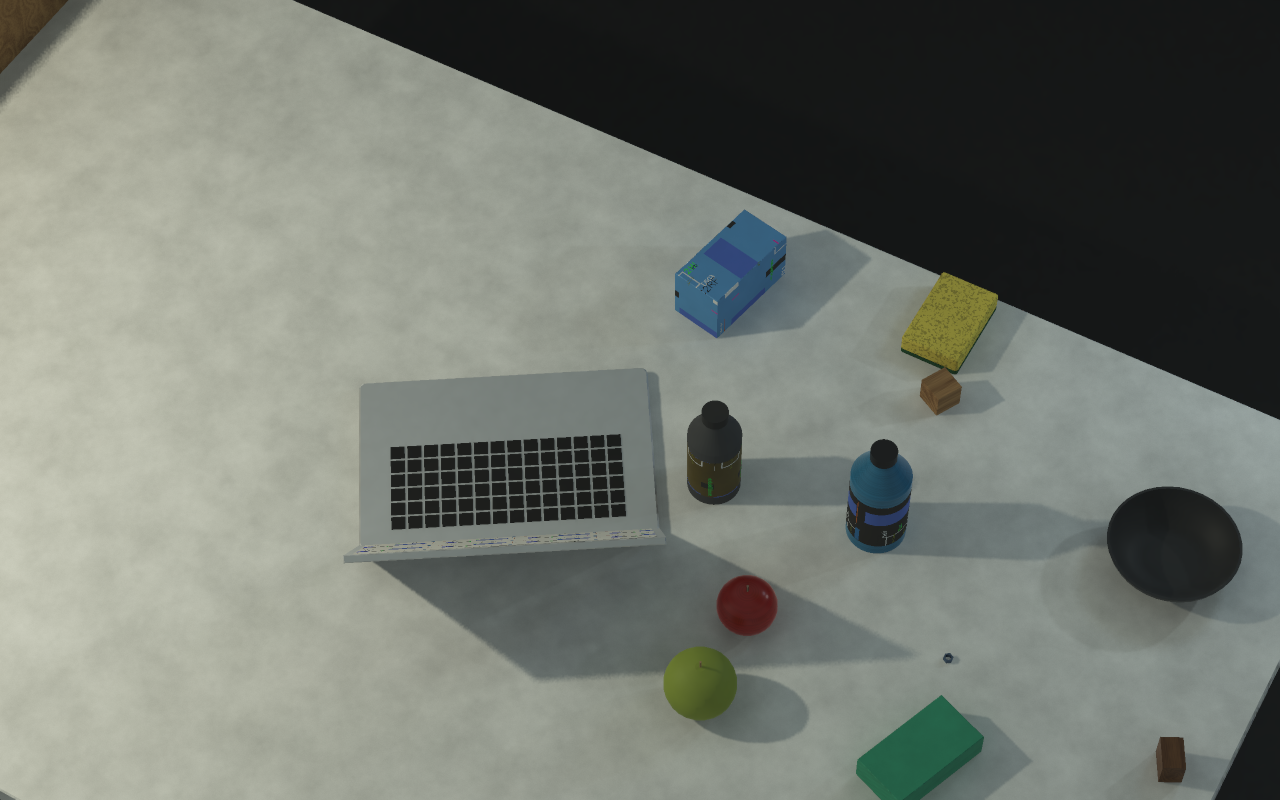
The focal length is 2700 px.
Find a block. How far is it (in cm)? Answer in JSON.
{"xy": [1170, 759], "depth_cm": 281.7}
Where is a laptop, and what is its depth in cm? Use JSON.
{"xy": [506, 465], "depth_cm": 306.3}
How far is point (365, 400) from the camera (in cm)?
311.7
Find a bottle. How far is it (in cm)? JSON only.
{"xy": [879, 498], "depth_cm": 291.5}
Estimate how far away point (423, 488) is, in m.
3.046
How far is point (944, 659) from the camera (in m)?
2.921
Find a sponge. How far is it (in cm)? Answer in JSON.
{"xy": [949, 323], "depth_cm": 315.1}
